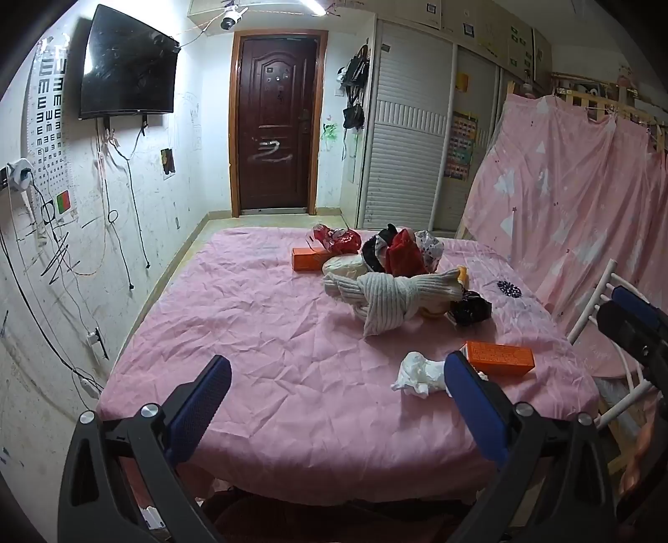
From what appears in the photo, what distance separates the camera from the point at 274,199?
102.39 inches

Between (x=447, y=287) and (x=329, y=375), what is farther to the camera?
(x=447, y=287)

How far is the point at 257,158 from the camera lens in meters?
2.317

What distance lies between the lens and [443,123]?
176.9 cm

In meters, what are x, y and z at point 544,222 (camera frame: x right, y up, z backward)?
(1.218, 0.362, -1.101)

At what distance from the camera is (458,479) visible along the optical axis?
16.1cm

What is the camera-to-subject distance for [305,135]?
91.04 inches

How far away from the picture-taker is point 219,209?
248.5cm

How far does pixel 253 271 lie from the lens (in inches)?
13.62

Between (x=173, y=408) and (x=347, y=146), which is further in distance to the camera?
(x=347, y=146)

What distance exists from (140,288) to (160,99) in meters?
1.140

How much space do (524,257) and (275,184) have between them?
236.1 cm

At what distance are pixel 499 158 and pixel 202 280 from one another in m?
1.885

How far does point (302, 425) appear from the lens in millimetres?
174

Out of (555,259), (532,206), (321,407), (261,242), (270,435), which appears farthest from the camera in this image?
(532,206)

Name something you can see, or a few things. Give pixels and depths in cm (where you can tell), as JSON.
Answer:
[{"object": "pink-covered table", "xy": [259, 334], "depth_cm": 25.2}, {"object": "crumpled white tissue", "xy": [420, 373], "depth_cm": 20.5}, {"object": "pink curtain", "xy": [576, 201]}, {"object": "crumpled black wrapper", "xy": [470, 308], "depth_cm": 27.7}, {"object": "orange box", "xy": [501, 357], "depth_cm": 21.7}, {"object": "knotted cream knit cloth", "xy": [386, 295], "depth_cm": 24.5}]

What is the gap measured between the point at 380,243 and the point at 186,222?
211.5 centimetres

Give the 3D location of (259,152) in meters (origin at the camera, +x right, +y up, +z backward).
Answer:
(-0.777, 1.351, -2.290)
